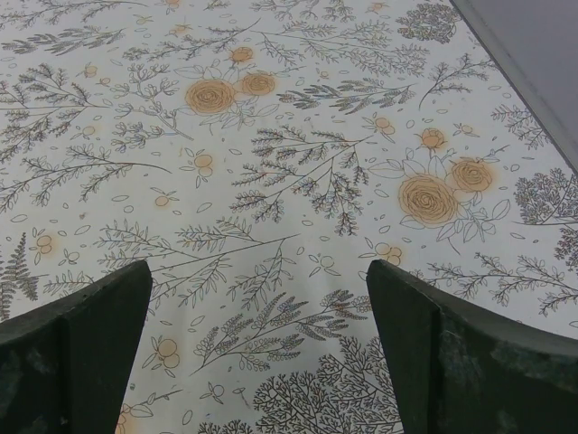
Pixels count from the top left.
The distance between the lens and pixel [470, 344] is 3.2 inches.
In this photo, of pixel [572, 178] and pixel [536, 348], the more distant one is pixel [572, 178].
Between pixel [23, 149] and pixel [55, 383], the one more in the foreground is pixel [55, 383].
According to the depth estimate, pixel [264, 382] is 8.1 inches from the camera.
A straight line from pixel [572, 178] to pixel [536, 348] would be 10.8 inches long.
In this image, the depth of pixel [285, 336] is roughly 8.6 inches.
